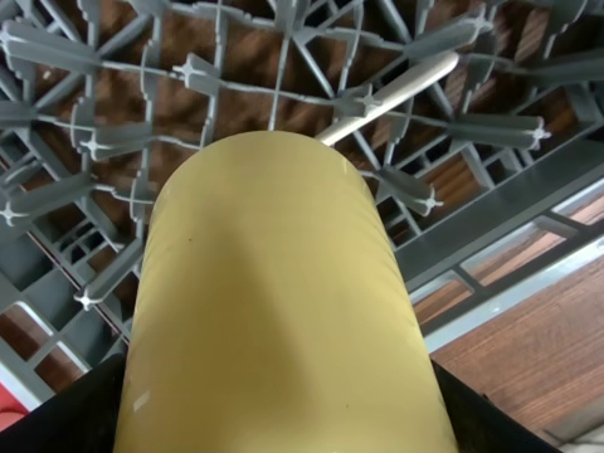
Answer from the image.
Q: How far away does pixel 581,57 sit from the point where this was shot? A rough figure will do.
A: Roughly 23 centimetres.
Q: In terms of distance from the camera, by what margin does pixel 261,77 exceed pixel 252,332? A rough figure will do.
A: Roughly 18 centimetres.
Q: Report the depth value at pixel 594,305. A rough figure will do.
A: Roughly 31 centimetres.
Q: Is pixel 8,301 nearer the camera than pixel 490,157 is?
A: Yes.
Q: does pixel 225,287 sit further than 17 centimetres away from the lens
A: No.
Q: Pixel 261,77 is how far from pixel 225,287? A rough figure will do.
A: Roughly 20 centimetres.
Q: How distant is pixel 8,301 from pixel 594,305? A rough figure will do.
A: Roughly 38 centimetres.
